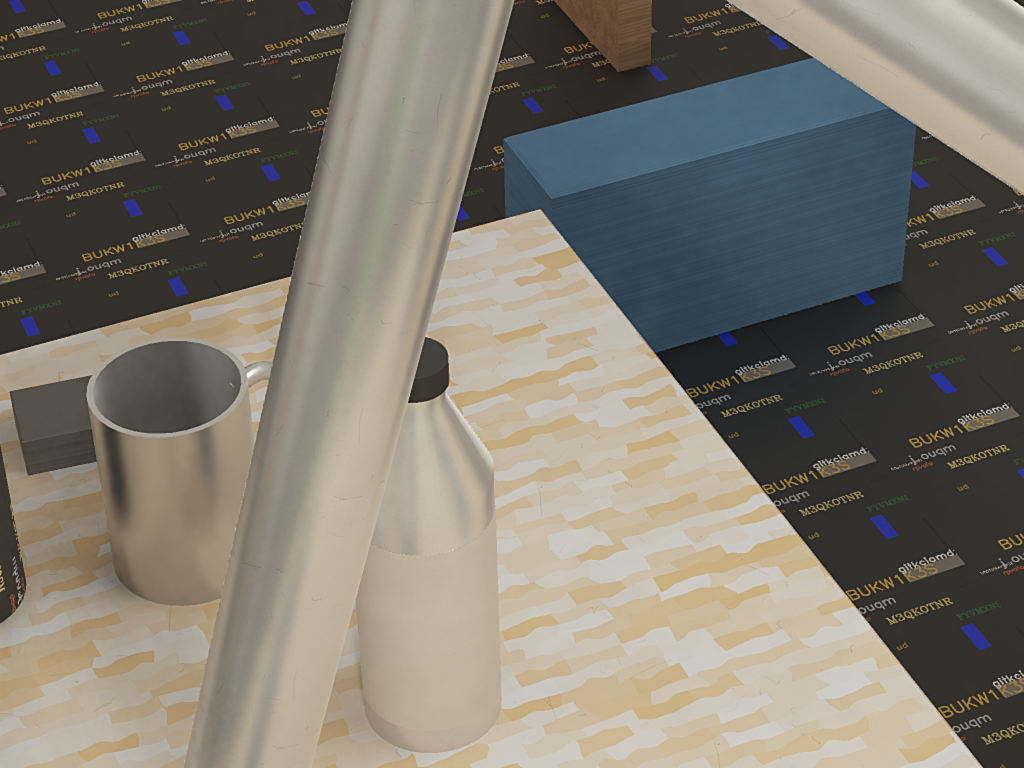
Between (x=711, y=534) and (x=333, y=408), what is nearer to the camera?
(x=333, y=408)

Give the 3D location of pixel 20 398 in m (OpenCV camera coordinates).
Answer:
(-0.265, 0.008, 1.386)

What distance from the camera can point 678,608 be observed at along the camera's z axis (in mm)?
1284

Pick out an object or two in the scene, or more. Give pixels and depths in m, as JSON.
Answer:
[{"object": "bottle", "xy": [432, 580], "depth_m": 1.142}]

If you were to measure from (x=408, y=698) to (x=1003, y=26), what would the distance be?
0.58m

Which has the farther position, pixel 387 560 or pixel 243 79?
pixel 243 79

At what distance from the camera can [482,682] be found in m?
1.20

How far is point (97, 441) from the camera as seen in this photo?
4.102 ft

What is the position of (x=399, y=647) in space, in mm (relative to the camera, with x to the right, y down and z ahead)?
(-51, 120, 1170)

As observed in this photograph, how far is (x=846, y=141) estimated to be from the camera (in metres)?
2.69

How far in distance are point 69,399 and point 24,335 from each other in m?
1.45

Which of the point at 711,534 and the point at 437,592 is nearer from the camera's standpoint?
the point at 437,592

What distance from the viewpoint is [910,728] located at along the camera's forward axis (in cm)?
121.7

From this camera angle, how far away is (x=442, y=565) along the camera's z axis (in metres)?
1.14

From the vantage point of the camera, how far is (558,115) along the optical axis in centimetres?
312.8

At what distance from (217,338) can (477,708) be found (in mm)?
349

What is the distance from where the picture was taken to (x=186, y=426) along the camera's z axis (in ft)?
4.32

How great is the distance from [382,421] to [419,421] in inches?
13.32
